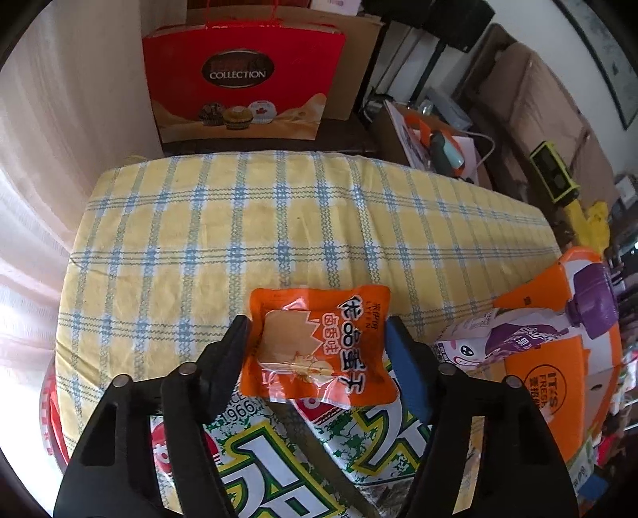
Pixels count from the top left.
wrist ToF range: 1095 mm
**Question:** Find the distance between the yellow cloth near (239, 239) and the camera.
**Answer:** 14.6 centimeters

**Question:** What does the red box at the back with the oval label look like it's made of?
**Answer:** It looks like printed cardboard.

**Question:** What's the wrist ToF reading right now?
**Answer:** 1095 mm

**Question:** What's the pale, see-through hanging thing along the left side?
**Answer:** It looks like a sheer curtain.

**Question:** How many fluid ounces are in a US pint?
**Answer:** A US pint is 16 US fluid ounces.

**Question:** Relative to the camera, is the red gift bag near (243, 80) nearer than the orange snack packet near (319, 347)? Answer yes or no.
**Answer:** no

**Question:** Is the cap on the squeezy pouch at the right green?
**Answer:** No, the cap on that pouch is purple.

